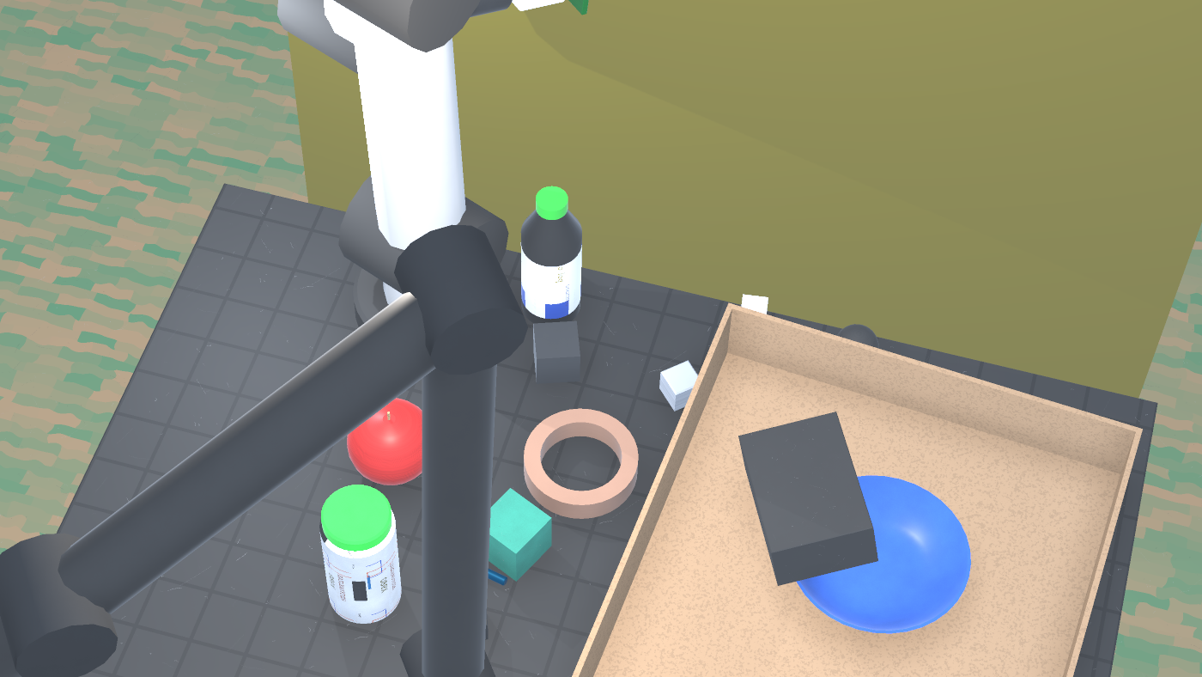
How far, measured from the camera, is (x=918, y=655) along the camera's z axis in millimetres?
2154

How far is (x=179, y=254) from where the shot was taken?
10.566 feet

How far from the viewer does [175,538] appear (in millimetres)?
1509

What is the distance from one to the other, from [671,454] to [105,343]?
1.183 metres

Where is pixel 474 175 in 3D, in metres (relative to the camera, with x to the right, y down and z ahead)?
(-0.141, -0.181, 2.693)

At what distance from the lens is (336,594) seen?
2129mm

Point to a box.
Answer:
(808,498)

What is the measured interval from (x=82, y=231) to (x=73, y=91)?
0.252m

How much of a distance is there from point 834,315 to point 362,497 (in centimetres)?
80.8

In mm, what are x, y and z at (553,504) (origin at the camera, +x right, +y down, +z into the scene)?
(-44, 153, 2225)

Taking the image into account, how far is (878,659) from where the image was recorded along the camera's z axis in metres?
2.151

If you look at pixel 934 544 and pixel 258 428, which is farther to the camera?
pixel 934 544

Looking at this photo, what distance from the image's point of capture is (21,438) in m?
3.045

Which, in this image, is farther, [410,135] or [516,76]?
[516,76]

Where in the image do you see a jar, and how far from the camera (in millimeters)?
(361, 554), 2064 millimeters

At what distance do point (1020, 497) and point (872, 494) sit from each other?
144 millimetres

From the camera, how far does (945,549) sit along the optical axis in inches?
86.52

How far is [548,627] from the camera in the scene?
7.105 ft

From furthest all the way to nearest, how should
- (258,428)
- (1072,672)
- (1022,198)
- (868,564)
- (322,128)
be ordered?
(322,128)
(1022,198)
(868,564)
(1072,672)
(258,428)
